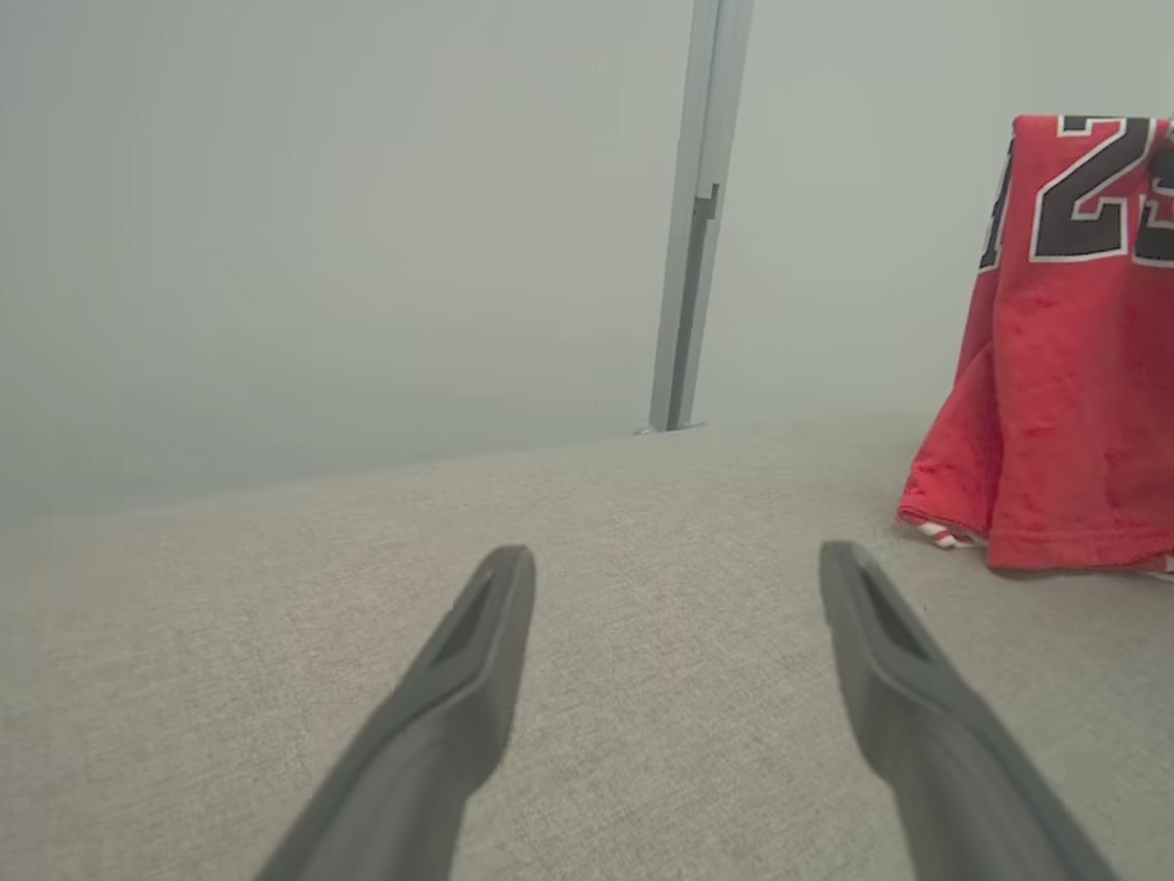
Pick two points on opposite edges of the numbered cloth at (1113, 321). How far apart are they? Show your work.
Real span ~ 20.2 cm
Opposite edges: (1062, 567), (1156, 119)
Span in pixels = sqrt((1156 - 1062)**2 + (567 - 119)**2) = 458 px
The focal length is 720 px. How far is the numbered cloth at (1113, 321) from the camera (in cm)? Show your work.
Distance from the camera = focal length * real span / span in pixels = 720 * 20.2 / 458 = 31.8 cm
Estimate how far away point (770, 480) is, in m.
0.397
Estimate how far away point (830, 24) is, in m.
0.732
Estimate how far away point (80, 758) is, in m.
0.177
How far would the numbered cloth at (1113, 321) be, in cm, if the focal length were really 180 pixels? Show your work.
Distance from the camera = focal length * real span / span in pixels = 180 * 20.2 / 458 = 7.9 cm
